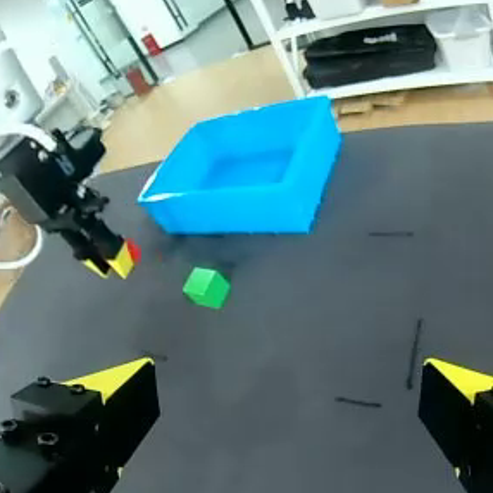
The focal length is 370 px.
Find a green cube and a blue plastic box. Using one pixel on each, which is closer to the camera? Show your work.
Green cube: at (207, 287), depth ≈ 35.5 cm
Blue plastic box: at (249, 169), depth ≈ 51.4 cm
Compare the depths: 35.5 < 51.4
Closer: green cube
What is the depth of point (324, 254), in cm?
36.4
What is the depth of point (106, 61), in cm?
387.1
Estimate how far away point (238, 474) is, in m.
0.244
